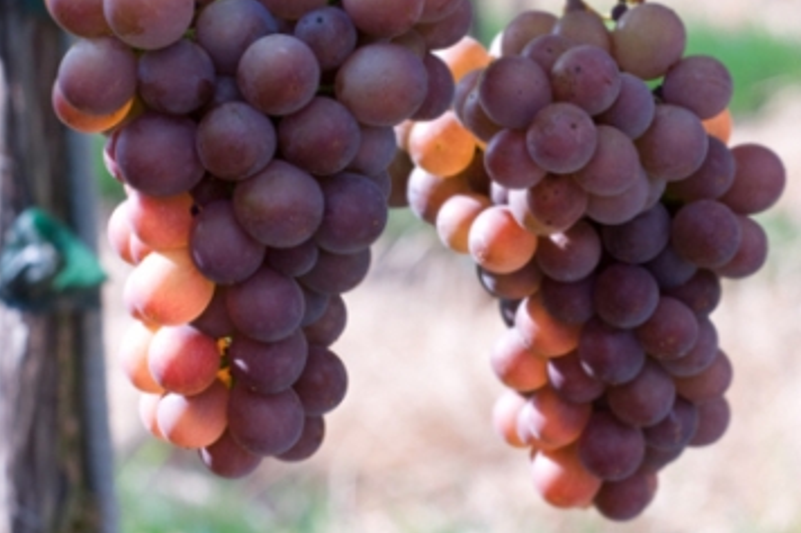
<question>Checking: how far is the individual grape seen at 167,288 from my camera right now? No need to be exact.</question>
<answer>0.38m</answer>
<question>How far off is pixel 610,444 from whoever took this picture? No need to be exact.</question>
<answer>0.47m</answer>
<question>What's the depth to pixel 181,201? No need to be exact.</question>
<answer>0.39m</answer>
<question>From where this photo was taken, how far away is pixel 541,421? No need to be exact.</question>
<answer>0.47m</answer>
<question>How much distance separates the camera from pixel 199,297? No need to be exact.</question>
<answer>0.39m</answer>
